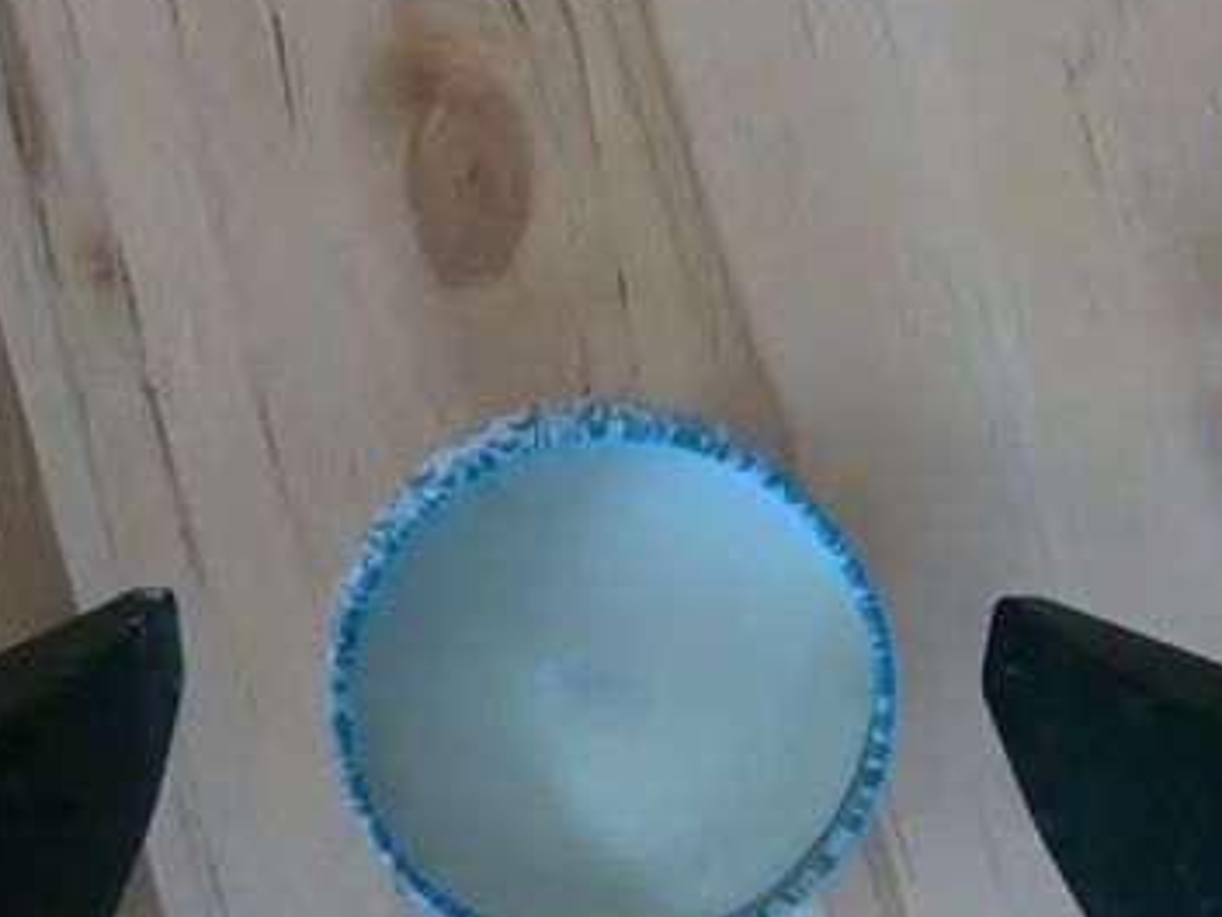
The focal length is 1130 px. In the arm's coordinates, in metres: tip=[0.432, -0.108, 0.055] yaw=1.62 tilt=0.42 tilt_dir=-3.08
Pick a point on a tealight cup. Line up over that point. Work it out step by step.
Tealight cup: at (609, 682)
Spot straight below the gripper: (579, 655)
Gap right in the picture ≈ 0.003 m
Gap up in the picture ≈ -0.003 m
Picture right, in the arm's axes = (cos(yaw), sin(yaw)) = (cos(1.62), sin(1.62)) = (-0.049, 0.999)
Picture up, in the arm's axes = (-sin(yaw), cos(yaw)) = (-0.999, -0.049)
Move = gap right × picture right + gap up × picture up = 0.003 × (-0.049, 0.999) + (-0.003) × (-0.999, -0.049) = (0.003, 0.003) m
New position = tip + move = (0.432, -0.108) + (0.003, 0.003) = (0.435, -0.105) m
Distance to move = √(0.003² + 0.003²) = 0.004 m
Lined up before moving (within 0.02 m)? 0.004 < 0.02, so yes
